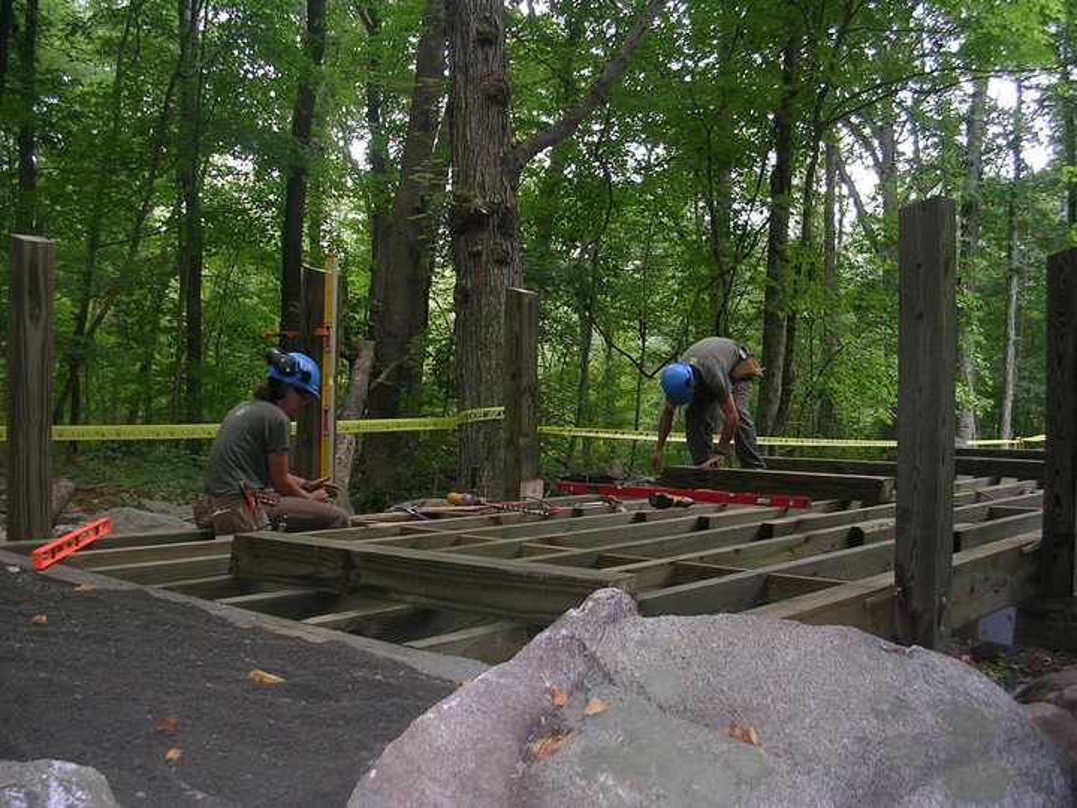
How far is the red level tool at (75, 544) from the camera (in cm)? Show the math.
Opposite edges: (30, 564), (110, 520)
Actual size parallel to the image plane ≈ 42.0 cm
Apparent size = √((110 - 30)² + (564 - 520)²) = 91 px
Focal length ≈ 900 px
Depth = focal length · actual size / apparent size = 900 · 42.0 / 91 = 415.4 cm
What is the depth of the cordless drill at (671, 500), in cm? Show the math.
Opposite edges: (648, 500), (693, 500)
Actual size parallel to the image plane ≈ 30.6 cm
Apparent size = 693 - 648 = 45 px
Depth = focal length · actual size / apparent size = 900 · 30.6 / 45 = 612.0 cm
